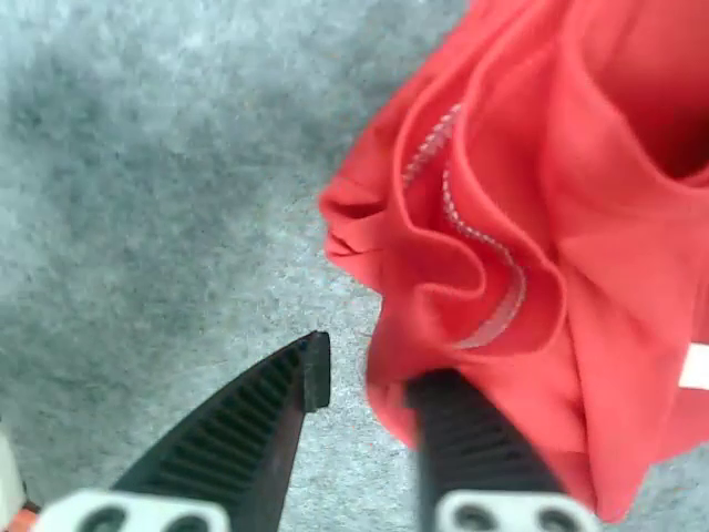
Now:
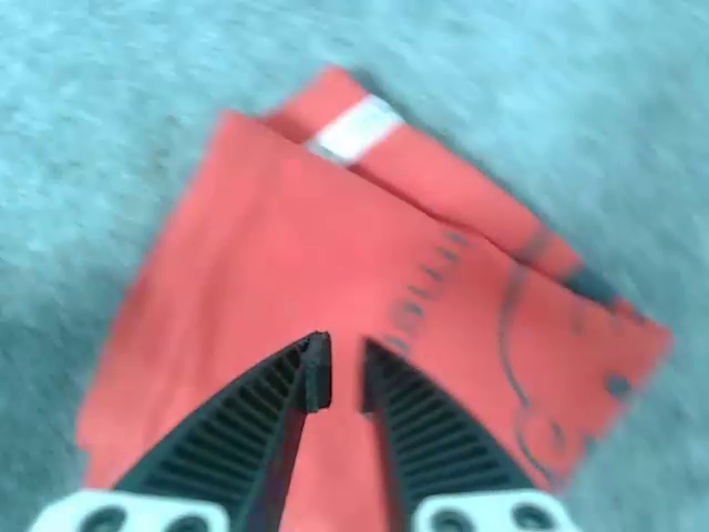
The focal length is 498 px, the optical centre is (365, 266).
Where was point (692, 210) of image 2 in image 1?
out of view
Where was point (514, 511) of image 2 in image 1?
on the gripper
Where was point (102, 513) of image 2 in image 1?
on the gripper
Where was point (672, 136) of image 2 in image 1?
out of view
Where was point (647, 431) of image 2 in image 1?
out of view
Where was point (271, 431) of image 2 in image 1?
on the gripper
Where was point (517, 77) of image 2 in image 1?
out of view
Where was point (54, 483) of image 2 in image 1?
[189, 322]
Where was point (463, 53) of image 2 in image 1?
out of view
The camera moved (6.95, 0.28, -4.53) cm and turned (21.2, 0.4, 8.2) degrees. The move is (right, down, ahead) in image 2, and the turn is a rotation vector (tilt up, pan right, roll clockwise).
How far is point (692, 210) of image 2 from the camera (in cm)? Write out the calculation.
In image 1: out of view, so can't triangulate
Depth by eye ~ 19.3 cm
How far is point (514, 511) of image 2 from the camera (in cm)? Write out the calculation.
In image 1: it moves with the camera, so can't triangulate
Depth by eye ~ 7.4 cm
